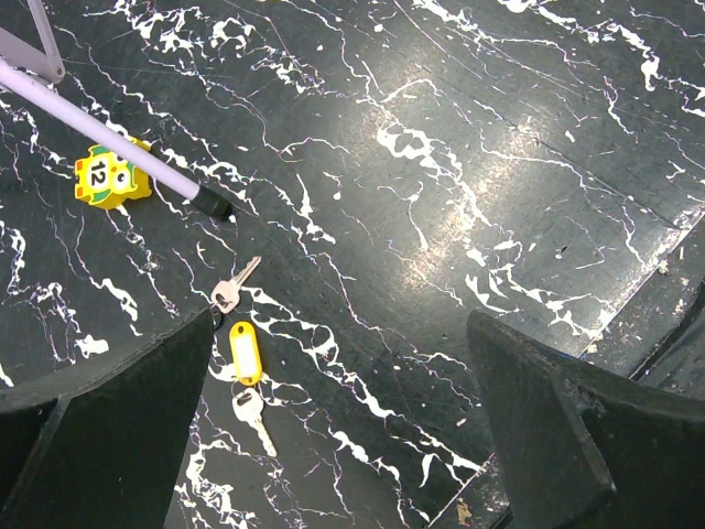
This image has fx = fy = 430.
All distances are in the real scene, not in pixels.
Operator: What distance separates the spot at <598, 446> from the spot at <579, 473>?
Robot: Roughly 0.9 centimetres.
Operator: Report the depth value at the yellow-tagged key near <245, 353>.
Robot: Roughly 33.0 centimetres.
Operator: The silver key near <251, 413> — depth?
Robot: Roughly 32.6 centimetres.
Operator: So how far away from us is the spot at <690, 176> in this picture?
Robot: Roughly 26.0 centimetres.
Operator: From this vantage point, how far off is the pale key near <232, 288>?
Robot: Roughly 34.4 centimetres.
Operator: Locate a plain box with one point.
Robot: I don't see the plain box anywhere in the frame.
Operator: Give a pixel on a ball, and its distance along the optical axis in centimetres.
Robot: I'd need a view that shows the ball, and this one doesn't.
Operator: Which of the spot at <438, 284> or the small yellow dotted block is the shorter distance from the camera?
Robot: The spot at <438, 284>.
